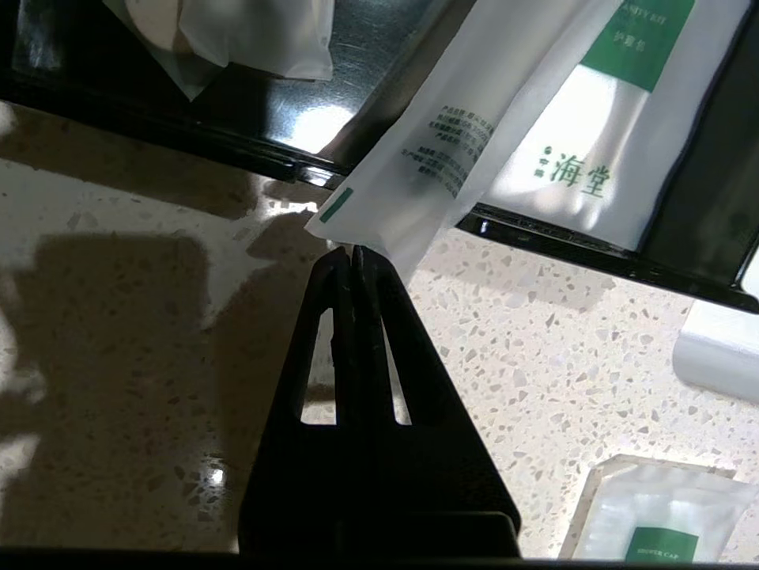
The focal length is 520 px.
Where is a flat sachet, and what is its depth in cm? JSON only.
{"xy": [660, 514], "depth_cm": 20.5}
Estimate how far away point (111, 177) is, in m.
0.155
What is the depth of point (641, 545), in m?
0.206
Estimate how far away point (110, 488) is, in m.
0.179
